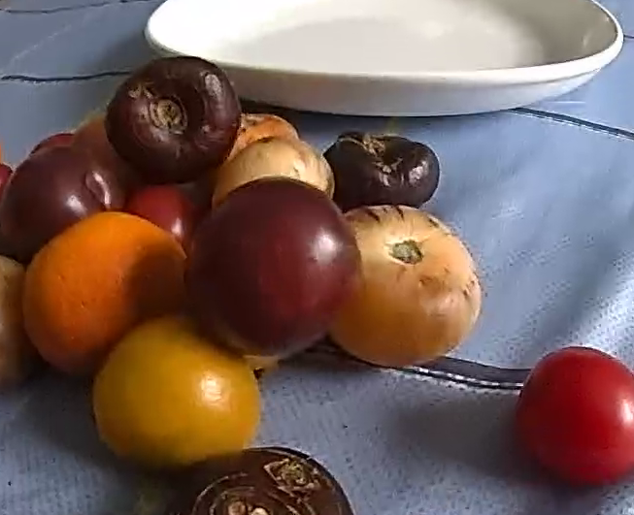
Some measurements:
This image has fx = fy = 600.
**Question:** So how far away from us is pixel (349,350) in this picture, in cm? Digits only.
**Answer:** 14.9

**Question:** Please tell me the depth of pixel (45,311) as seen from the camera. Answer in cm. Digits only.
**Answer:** 13.7

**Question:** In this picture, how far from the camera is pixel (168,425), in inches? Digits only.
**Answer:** 4.7

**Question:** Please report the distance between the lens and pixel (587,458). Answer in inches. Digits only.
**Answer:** 4.6

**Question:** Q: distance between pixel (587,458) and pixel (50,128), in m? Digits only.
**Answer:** 0.297

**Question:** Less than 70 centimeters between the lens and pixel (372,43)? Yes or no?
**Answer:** Yes.

